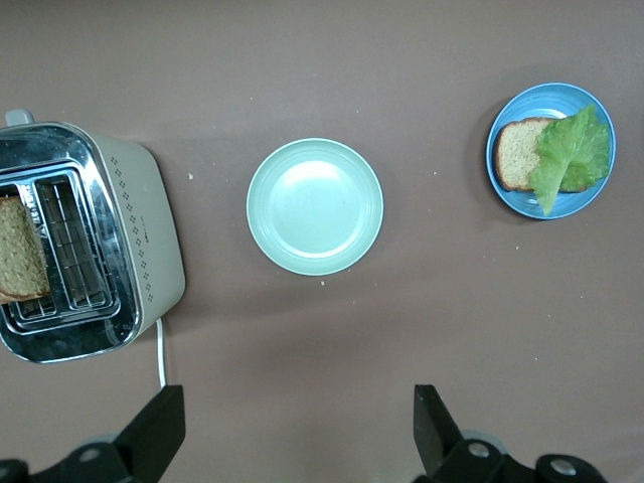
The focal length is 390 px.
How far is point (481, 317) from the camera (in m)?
0.626
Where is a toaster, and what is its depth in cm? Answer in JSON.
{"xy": [91, 188], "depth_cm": 39.4}
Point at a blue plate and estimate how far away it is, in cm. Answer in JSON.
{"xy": [555, 100], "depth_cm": 57.8}
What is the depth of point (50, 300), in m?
0.409
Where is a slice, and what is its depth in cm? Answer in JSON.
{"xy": [23, 274], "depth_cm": 39.4}
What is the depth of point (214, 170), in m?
0.574
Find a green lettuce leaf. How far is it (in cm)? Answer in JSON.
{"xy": [574, 143], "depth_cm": 55.3}
